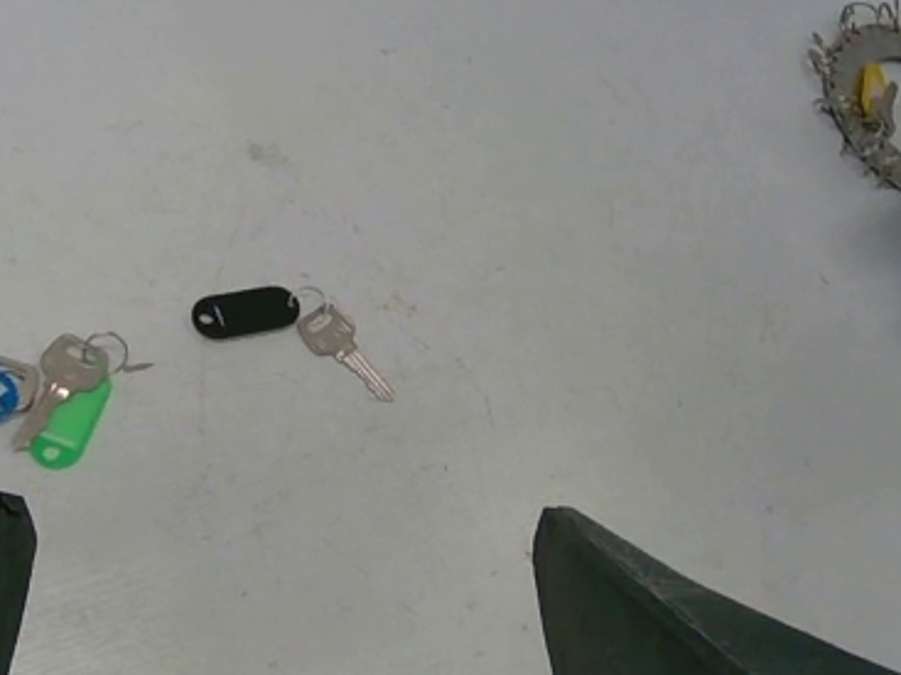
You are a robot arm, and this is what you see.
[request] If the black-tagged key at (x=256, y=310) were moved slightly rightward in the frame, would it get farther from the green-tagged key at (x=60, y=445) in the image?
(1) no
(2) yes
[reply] (2) yes
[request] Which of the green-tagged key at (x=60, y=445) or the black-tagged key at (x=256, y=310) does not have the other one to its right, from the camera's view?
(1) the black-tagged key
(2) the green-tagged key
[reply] (1) the black-tagged key
